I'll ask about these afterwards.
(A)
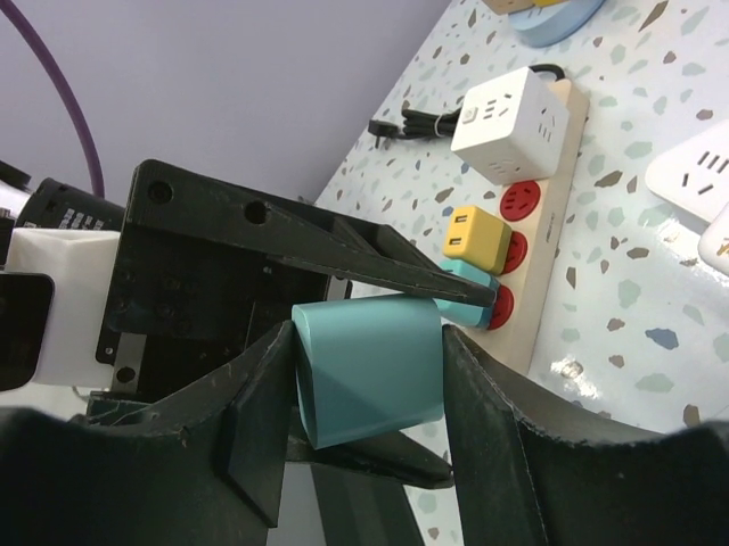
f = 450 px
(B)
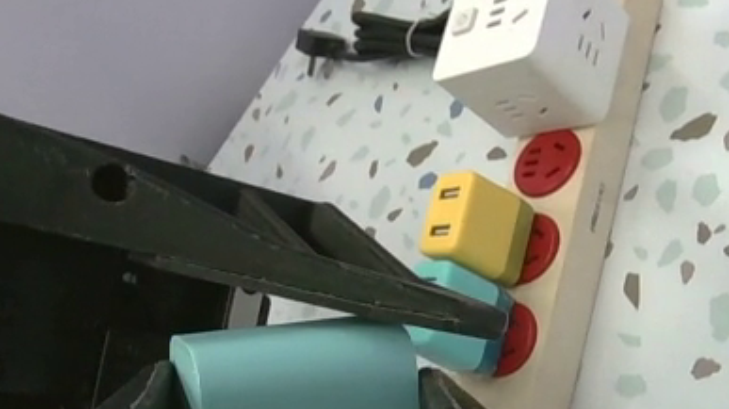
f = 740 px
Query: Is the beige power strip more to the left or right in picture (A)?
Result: Right.
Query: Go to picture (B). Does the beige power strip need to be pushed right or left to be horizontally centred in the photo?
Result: Left.
